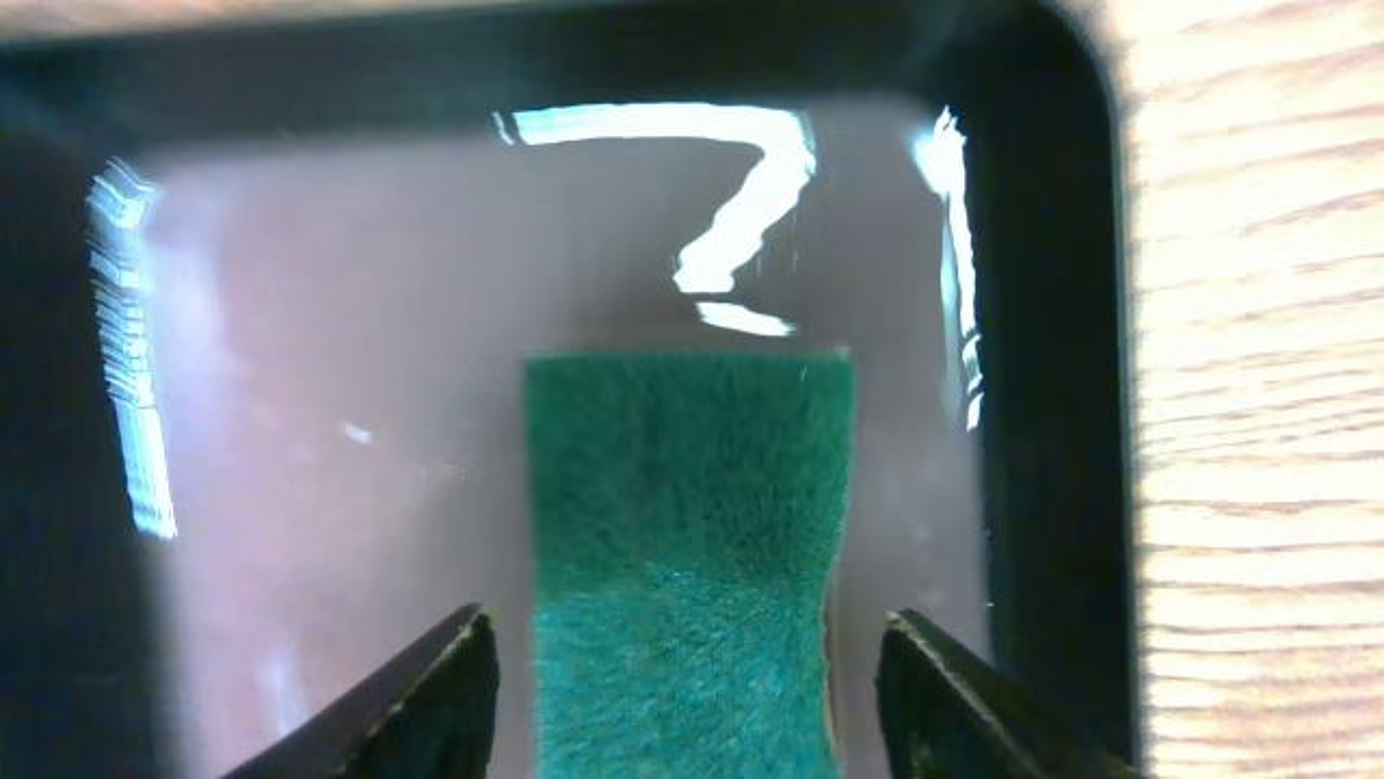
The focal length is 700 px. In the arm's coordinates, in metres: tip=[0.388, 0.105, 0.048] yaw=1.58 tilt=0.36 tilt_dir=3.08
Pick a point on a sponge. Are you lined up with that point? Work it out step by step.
Sponge: at (688, 444)
Going straight down, the gripper lands at: (682, 586)
Offset right in the picture ~ 0.001 m
Offset up in the picture ~ 0.023 m
Picture right, in the arm's axes = (cos(yaw), sin(yaw)) = (cos(1.58), sin(1.58)) = (-0.009, 1.000)
Picture up, in the arm's axes = (-sin(yaw), cos(yaw)) = (-1.000, -0.009)
Move = offset right * picture right + offset up * picture up = 0.001 * (-0.009, 1.000) + 0.023 * (-1.000, -0.009) = (-0.023, 0.001) m
Target = tip + move = (0.388, 0.105) + (-0.023, 0.001) = (0.365, 0.106) m
Distance to move = sqrt((-0.023)**2 + 0.001**2) = 0.023 m
Lined up (within 0.02 m)? 0.023 >= 0.02, so no
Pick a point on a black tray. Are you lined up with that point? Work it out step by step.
Black tray: at (102, 98)
Going straight down, the gripper lands at: (682, 586)
Offset right in the picture ~ -0.097 m
Offset up in the picture ~ 0.081 m
Picture right, in the arm's axes = (cos(yaw), sin(yaw)) = (cos(1.58), sin(1.58)) = (-0.009, 1.000)
Picture up, in the arm's axes = (-sin(yaw), cos(yaw)) = (-1.000, -0.009)
Move = offset right * picture right + offset up * picture up = -0.097 * (-0.009, 1.000) + 0.081 * (-1.000, -0.009) = (-0.080, -0.098) m
Target = tip + move = (0.388, 0.105) + (-0.080, -0.098) = (0.308, 0.007) m
Distance to move = sqrt((-0.080)**2 + (-0.098)**2) = 0.127 m
Lined up (within 0.02 m)? 0.127 >= 0.02, so no
